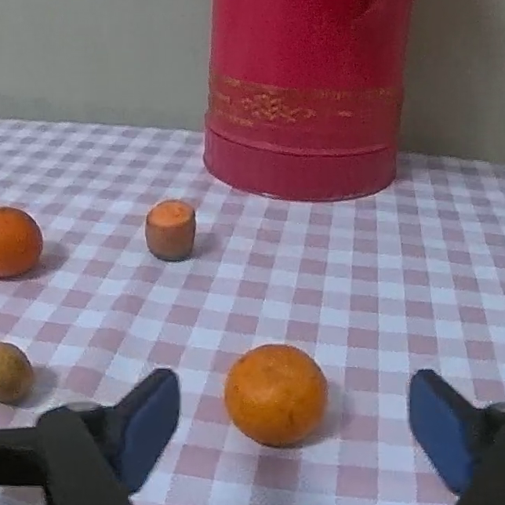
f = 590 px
From the camera's view, to catch the smaller yellow-orange fruit at (2, 370) before it topples sideways into the orange at (277, 388), put the support on its left or right side?

right

For a grab at the centre of this view, which way should the robot correct to get the smaller yellow-orange fruit at (2, 370), left or right?

left

